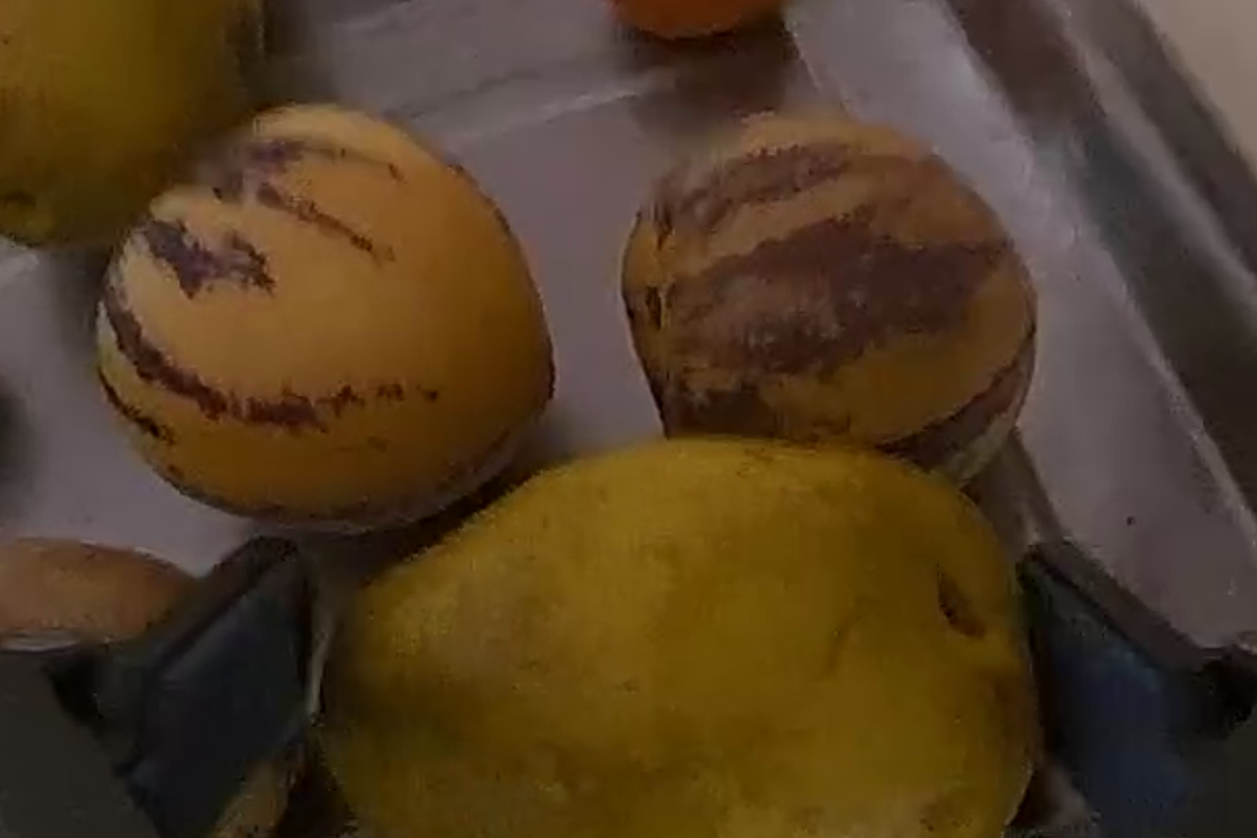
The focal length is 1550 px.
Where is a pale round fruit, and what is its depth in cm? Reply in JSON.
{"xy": [327, 339], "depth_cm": 16.8}
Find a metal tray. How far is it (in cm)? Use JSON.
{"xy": [1210, 432], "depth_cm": 18.8}
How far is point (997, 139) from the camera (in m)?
0.229
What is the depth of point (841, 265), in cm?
15.8
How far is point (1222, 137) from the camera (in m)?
0.203
